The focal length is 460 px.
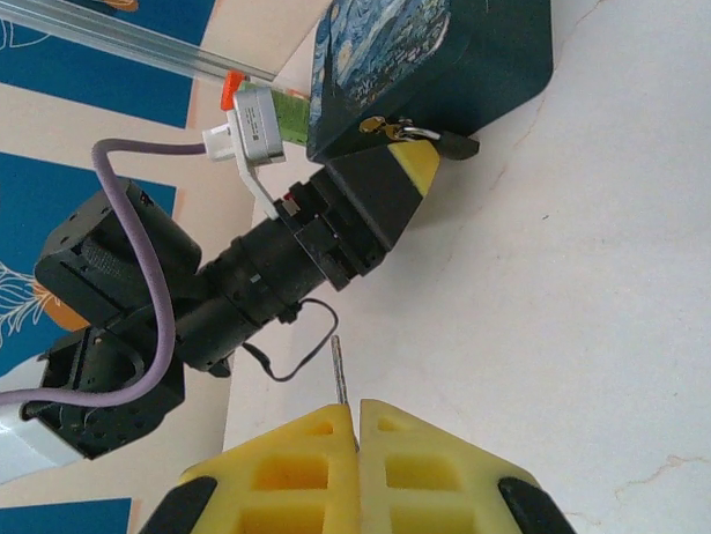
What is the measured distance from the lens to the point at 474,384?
26.6 cm

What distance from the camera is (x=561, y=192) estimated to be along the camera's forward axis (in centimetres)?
23.1

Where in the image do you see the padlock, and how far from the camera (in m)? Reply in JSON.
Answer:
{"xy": [439, 138], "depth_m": 0.279}

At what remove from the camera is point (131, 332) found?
0.26m

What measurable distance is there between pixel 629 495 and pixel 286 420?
15.92 inches

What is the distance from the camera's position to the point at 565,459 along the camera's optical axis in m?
0.21

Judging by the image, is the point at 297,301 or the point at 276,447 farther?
the point at 297,301

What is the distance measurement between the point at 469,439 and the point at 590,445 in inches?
3.03

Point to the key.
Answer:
(339, 369)

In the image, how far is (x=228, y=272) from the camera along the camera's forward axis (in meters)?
0.28

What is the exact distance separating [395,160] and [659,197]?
12.5 cm

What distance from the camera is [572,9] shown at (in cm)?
24.1

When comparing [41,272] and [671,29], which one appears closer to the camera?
[671,29]

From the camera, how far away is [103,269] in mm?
232

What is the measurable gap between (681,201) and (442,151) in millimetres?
139

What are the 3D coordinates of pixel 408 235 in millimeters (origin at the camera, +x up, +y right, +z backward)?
(25, 41, -351)

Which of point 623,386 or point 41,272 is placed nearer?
point 623,386

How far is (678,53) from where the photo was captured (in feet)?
0.62

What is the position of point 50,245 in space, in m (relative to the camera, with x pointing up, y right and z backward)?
(0.012, -0.166, -0.243)
